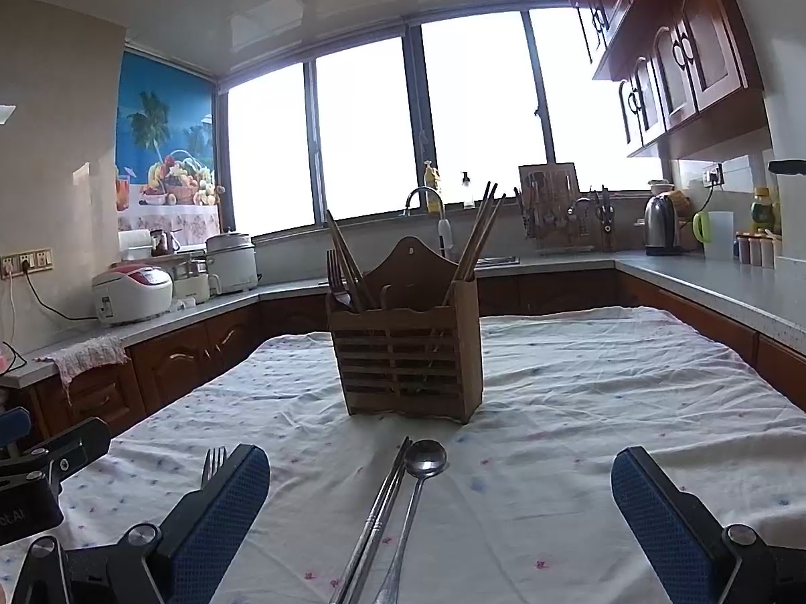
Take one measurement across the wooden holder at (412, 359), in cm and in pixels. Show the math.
Real size: about 18.8 cm
Edge pixels: (399, 242), (409, 415)
Size in the image = sqrt((409 - 399)^2 + (415 - 242)^2) = 173 px
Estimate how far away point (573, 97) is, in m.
1.87
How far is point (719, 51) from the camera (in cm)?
70.9
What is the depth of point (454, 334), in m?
0.38
